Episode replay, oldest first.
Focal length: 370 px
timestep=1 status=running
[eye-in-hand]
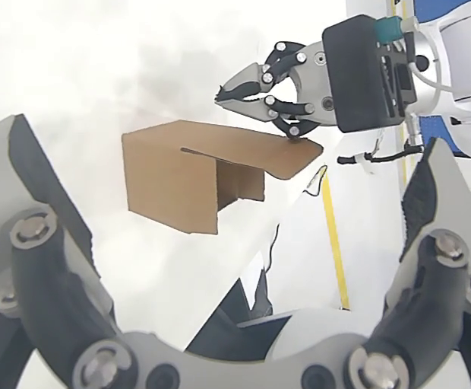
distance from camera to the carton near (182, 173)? 316 mm
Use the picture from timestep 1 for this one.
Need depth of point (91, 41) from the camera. 300 mm
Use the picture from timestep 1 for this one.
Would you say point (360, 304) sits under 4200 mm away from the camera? Yes
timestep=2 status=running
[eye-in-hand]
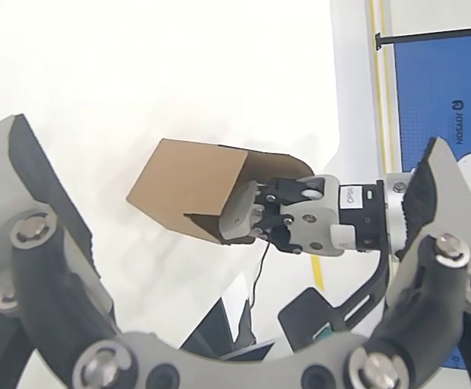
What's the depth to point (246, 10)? 495 mm
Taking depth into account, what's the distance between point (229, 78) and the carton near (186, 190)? 217 mm
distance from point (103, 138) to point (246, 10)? 295 mm
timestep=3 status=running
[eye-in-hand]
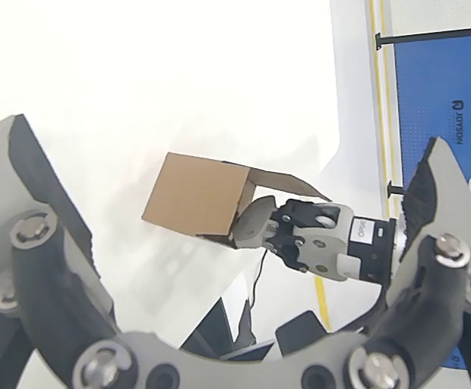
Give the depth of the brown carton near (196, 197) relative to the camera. 382 mm
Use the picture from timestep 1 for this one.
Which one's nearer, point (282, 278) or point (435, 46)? Point (435, 46)
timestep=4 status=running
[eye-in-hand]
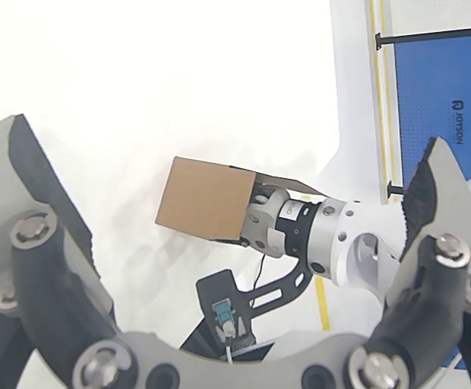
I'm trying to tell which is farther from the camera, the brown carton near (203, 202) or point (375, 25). Point (375, 25)
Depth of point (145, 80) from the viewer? 374 mm
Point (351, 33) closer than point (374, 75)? Yes
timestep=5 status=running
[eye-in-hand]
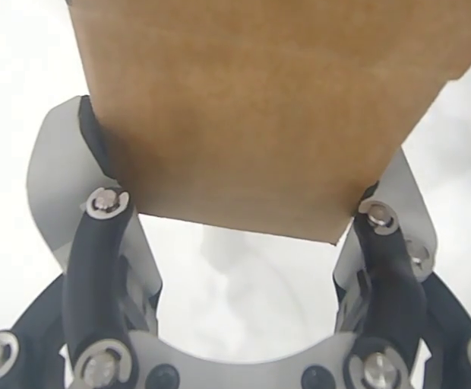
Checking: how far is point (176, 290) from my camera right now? 256 mm
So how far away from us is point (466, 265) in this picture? 242 mm
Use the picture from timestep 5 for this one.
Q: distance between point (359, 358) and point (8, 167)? 282 mm
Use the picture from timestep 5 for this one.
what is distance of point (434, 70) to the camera 66 mm
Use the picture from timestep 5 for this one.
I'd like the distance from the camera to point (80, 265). 82 mm
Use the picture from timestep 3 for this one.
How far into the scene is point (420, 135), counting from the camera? 3177 mm
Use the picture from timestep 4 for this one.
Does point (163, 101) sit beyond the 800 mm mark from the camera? No
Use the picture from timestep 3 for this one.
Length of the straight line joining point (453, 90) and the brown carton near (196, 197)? 3175 mm
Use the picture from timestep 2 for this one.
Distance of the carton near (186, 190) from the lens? 344 mm
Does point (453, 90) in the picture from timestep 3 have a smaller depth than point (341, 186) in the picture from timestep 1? No
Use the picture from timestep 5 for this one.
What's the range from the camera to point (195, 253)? 256 mm
